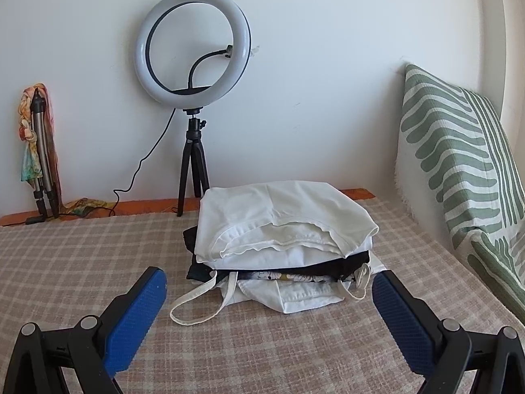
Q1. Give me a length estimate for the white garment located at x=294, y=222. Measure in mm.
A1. It's about 241 mm long.

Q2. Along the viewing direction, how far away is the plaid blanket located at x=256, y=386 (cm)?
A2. Somewhere near 21.0 cm.

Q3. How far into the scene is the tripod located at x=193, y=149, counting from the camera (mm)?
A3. 490 mm or so.

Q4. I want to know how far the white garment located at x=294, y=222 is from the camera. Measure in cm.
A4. 35.0 cm, roughly.

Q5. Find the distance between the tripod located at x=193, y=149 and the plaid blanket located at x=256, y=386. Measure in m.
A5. I'd say 0.435 m.

